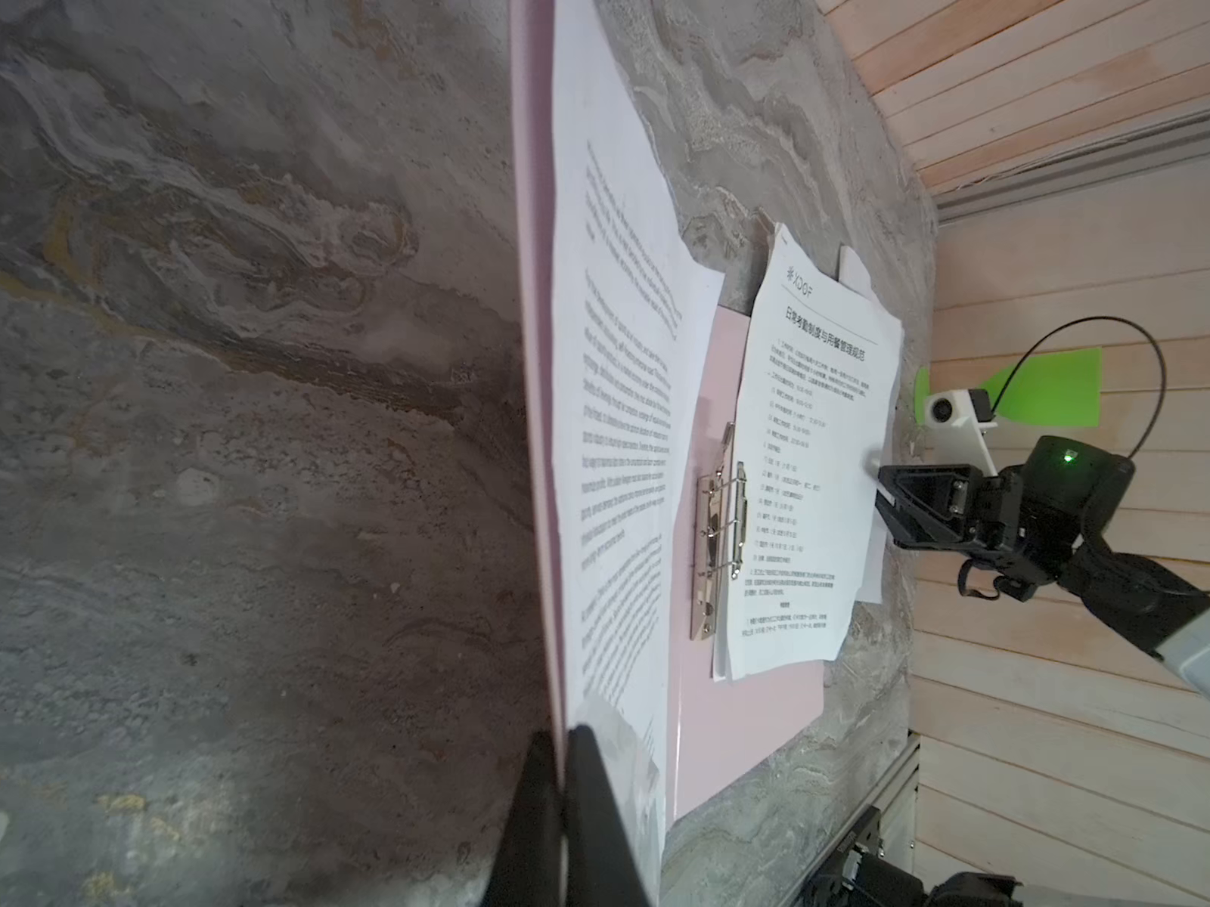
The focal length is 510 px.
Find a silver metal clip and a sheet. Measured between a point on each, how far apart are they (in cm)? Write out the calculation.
Silver metal clip: at (724, 486), depth ≈ 33.5 cm
Sheet: at (825, 342), depth ≈ 44.8 cm
Offset in the image plane ≈ 17.1 cm
Depth offset = 44.8 − 33.5 = 11.3 cm
Straight-line distance = √(offset in the image plane² + depth offset²) = √(17.1² + 11.3²) = 20.5 cm
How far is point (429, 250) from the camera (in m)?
0.194
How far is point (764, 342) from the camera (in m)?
0.373
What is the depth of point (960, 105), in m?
0.572
